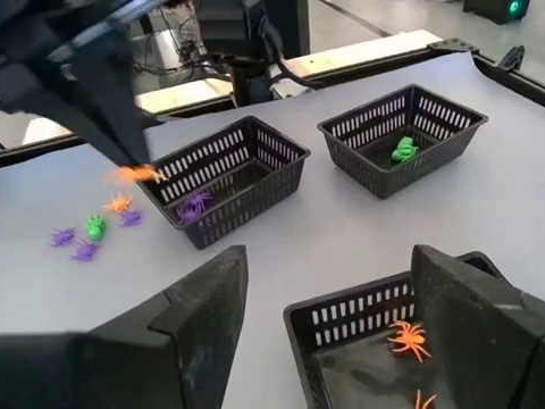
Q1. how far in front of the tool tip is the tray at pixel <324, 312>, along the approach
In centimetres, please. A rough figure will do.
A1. approximately 12 centimetres

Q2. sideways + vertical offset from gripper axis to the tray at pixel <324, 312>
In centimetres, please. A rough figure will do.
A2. 1 centimetre to the right, 11 centimetres down

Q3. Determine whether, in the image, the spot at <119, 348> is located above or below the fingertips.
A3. below

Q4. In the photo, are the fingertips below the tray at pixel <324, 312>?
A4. no

